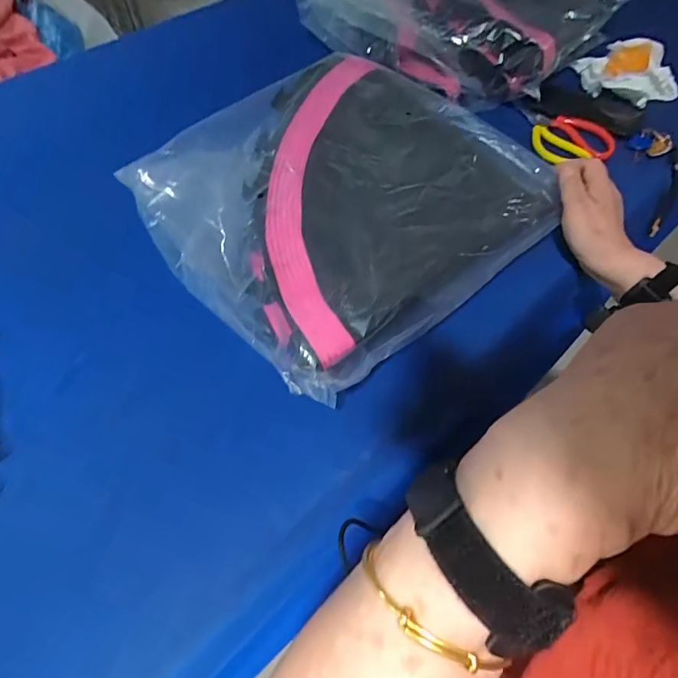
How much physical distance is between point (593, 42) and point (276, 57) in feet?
1.867

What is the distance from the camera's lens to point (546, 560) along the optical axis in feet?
0.476

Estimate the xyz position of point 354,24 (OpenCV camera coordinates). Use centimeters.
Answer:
(2.4, -49.9, 71.8)

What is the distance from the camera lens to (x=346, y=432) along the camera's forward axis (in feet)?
1.445

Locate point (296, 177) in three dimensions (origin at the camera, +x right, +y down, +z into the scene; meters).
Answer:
(-0.048, -0.184, 0.516)

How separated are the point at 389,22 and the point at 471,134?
28.2 centimetres

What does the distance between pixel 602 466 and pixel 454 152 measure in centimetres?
46.6

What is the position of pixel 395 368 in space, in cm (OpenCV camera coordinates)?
(5.6, 3.0, 44.2)

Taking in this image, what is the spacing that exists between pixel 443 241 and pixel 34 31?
1.508 m

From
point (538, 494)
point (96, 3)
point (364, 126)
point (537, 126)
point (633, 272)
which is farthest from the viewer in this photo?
point (96, 3)

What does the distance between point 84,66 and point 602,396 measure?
1053 mm

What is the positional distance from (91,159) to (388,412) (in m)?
0.948

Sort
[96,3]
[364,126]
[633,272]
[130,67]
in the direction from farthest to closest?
[96,3] > [130,67] > [364,126] > [633,272]

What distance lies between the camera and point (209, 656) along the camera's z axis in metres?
0.387

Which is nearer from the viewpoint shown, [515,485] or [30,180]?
[515,485]

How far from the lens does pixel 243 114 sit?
1.850ft

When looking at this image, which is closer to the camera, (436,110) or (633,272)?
(633,272)

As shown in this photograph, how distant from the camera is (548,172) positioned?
0.557 meters

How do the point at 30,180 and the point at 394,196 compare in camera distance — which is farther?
the point at 30,180

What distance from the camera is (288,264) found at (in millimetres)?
434

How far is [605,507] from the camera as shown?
14.2cm

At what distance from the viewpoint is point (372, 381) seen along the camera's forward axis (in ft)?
1.427

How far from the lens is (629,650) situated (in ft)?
0.554
